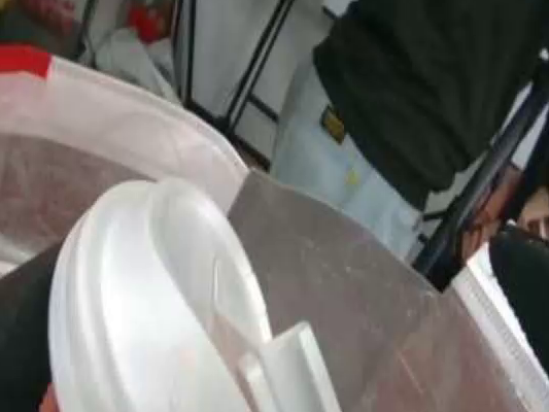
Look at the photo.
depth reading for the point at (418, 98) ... 82.0 cm
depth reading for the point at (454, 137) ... 84.6 cm
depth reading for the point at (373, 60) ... 85.0 cm
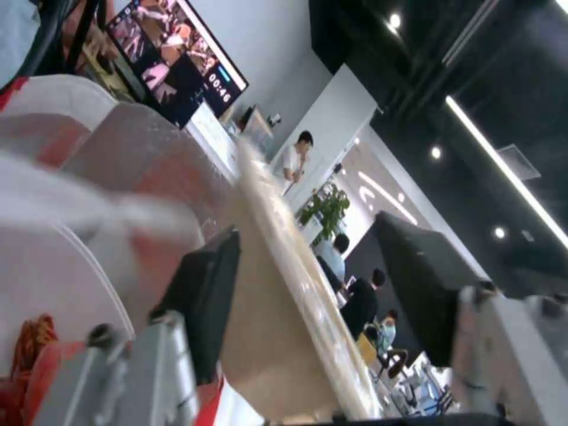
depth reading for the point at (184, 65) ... 137.2 cm
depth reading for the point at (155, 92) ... 135.1 cm
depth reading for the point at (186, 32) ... 139.6 cm
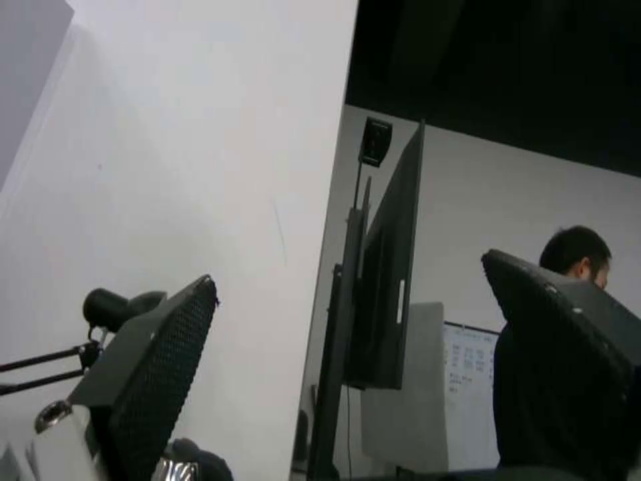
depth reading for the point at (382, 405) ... 181.1 cm
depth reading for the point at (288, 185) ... 86.0 cm
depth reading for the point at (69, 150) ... 90.7 cm
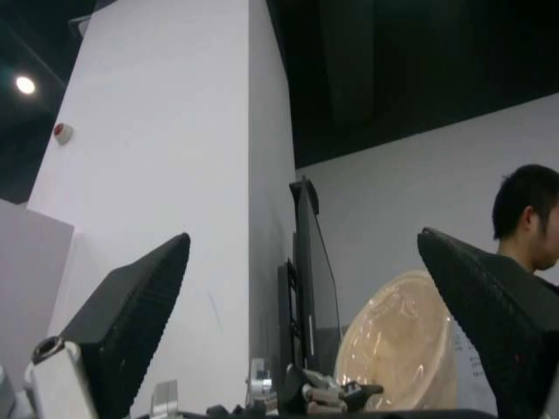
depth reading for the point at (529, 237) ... 91.7 cm
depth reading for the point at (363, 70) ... 203.7 cm
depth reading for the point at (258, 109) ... 123.6 cm
